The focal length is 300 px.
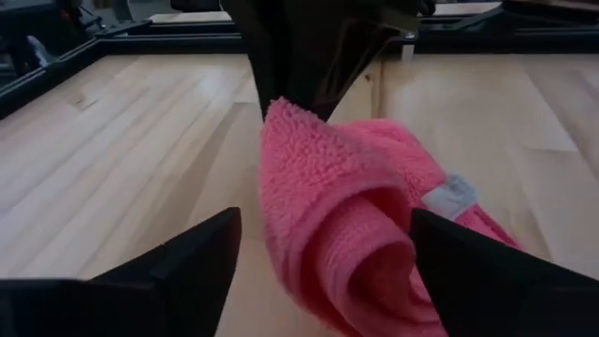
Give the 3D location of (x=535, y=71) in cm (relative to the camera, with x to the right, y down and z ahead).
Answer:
(23.6, -10.1, 30.2)

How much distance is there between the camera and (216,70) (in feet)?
1.20

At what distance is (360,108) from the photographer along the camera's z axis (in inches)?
10.92

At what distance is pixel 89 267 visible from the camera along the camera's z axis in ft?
0.57

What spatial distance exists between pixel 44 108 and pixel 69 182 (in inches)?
6.40

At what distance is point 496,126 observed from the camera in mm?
242

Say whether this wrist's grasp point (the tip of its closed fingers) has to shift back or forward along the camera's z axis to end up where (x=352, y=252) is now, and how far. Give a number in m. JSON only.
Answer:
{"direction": "back", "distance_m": 0.025}

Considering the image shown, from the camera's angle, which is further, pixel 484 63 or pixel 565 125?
pixel 484 63

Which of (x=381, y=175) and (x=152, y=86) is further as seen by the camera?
(x=152, y=86)

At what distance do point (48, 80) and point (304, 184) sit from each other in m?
0.43

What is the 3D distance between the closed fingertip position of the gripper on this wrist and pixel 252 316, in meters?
0.07

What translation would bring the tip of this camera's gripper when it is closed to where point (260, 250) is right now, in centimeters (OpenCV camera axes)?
(-3.4, 2.6, 6.5)

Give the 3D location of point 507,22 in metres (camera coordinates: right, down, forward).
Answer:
(0.226, -0.163, 0.328)

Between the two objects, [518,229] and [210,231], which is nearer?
[210,231]

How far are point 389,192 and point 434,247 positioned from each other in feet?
0.07

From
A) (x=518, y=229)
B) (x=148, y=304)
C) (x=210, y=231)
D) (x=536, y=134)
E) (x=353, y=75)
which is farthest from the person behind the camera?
(x=536, y=134)

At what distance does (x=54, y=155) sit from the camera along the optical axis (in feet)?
0.86

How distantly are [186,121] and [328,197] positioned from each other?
9.25 inches

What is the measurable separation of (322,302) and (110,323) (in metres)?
0.07

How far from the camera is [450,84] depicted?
0.30 meters

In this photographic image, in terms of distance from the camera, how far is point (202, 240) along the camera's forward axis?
0.08 m

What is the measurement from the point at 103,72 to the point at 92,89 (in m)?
0.05

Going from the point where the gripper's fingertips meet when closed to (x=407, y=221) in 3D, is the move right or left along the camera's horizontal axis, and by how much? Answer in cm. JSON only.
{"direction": "right", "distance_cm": 2.7}

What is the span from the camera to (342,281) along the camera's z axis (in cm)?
8.7

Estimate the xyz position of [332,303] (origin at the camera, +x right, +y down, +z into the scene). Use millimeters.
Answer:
(10, 42, 95)

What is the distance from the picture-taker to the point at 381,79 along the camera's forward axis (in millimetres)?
316

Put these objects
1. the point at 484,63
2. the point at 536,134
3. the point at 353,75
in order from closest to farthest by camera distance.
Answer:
1. the point at 353,75
2. the point at 536,134
3. the point at 484,63
